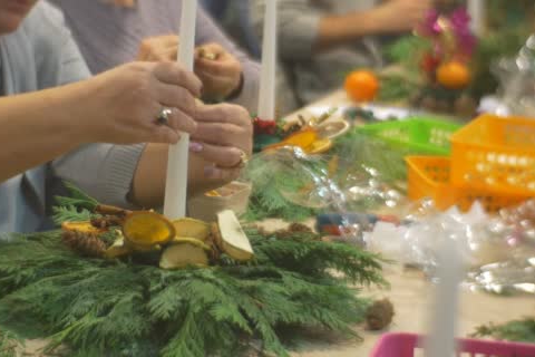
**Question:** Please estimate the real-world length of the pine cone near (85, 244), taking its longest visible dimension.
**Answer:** 5 cm.

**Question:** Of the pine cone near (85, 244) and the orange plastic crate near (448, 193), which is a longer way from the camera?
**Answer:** The orange plastic crate.

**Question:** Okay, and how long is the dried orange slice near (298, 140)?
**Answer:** 8 cm.

